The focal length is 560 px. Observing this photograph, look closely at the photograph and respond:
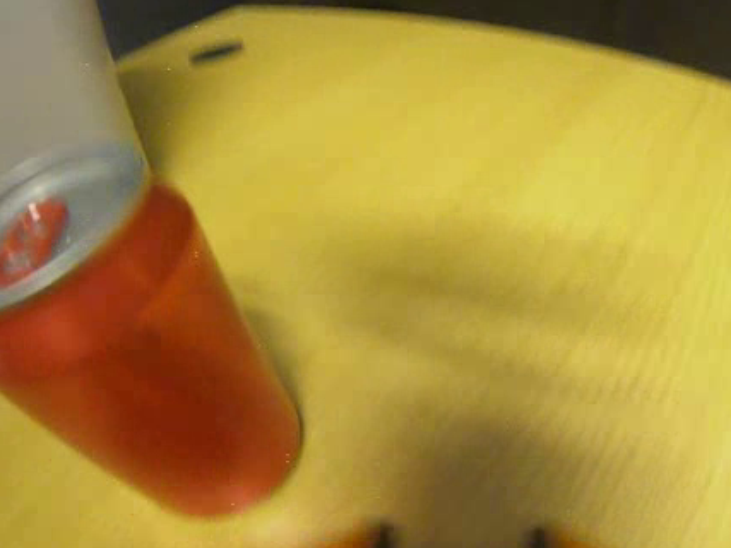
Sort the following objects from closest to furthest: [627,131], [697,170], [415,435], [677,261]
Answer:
1. [415,435]
2. [677,261]
3. [697,170]
4. [627,131]

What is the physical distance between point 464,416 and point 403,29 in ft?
1.45

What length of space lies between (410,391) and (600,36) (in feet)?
1.38

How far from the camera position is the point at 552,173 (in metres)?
0.28

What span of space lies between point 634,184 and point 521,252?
82mm

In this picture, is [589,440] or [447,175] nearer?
[589,440]

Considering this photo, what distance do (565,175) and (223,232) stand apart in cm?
19.1

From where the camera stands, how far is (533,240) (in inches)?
9.65

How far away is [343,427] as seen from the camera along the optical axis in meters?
0.20

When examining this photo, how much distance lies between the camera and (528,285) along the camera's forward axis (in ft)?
0.74

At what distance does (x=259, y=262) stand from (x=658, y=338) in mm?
192

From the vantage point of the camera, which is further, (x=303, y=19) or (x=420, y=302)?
(x=303, y=19)

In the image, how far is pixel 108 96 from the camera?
27.6 centimetres

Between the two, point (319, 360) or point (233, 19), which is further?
point (233, 19)

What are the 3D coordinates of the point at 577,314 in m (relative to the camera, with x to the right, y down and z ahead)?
(0.085, 0.018, 0.209)

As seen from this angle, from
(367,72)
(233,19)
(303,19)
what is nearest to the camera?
(367,72)

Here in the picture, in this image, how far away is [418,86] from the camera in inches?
15.21

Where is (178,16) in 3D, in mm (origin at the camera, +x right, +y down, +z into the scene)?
(-263, -396, 641)

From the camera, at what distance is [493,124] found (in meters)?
0.33

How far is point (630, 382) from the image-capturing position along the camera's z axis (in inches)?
7.15

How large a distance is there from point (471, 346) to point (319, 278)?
85 mm

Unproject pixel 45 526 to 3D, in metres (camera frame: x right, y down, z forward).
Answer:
(-0.145, 0.117, 0.185)

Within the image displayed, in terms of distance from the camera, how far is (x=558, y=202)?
0.851 ft
